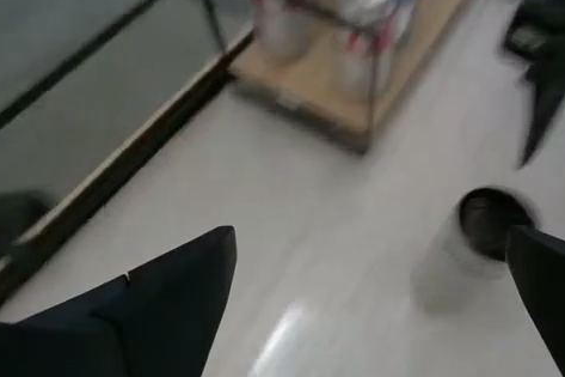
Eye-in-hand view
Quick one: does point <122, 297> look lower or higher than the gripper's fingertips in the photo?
lower
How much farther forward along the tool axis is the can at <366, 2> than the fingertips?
28.3 centimetres
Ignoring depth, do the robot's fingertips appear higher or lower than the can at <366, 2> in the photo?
lower
